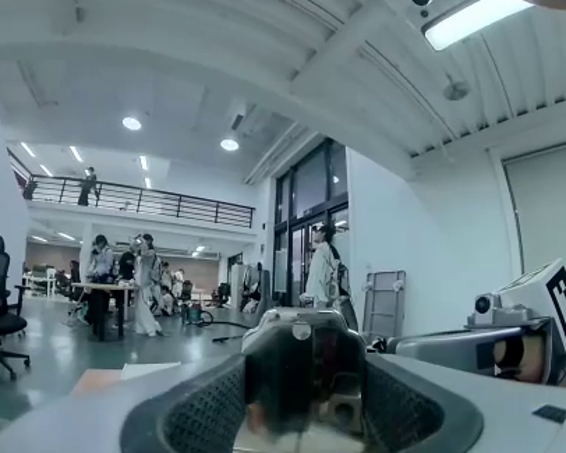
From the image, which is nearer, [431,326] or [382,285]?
[431,326]

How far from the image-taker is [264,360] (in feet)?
0.258

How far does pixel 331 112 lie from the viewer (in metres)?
1.828

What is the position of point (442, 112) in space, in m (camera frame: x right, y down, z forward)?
(1.610, -1.253, 1.737)

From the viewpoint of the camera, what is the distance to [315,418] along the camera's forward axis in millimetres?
67

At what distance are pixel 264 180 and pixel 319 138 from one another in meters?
2.356

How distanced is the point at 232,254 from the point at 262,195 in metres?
2.090

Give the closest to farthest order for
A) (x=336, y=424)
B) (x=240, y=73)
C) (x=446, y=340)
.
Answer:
(x=336, y=424), (x=446, y=340), (x=240, y=73)

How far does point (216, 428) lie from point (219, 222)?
6.288 metres

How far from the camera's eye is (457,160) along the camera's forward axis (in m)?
2.062

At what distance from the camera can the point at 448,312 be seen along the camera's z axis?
182.0 cm

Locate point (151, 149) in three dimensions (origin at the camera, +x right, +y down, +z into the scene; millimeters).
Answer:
(-3296, -1977, 4840)

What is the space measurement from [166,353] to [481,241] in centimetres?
379.8

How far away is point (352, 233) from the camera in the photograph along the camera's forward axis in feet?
11.050

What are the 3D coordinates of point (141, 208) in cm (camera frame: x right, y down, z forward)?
(-371.0, -55.1, 509.0)

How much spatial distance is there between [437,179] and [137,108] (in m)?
5.433

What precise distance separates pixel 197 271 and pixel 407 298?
5.593 metres

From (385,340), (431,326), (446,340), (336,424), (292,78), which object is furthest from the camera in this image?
(385,340)

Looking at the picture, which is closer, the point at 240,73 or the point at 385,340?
the point at 240,73

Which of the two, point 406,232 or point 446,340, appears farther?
point 406,232

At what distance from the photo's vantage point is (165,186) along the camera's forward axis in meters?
5.440

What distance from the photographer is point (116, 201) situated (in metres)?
4.717

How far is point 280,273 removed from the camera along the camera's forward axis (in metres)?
5.457
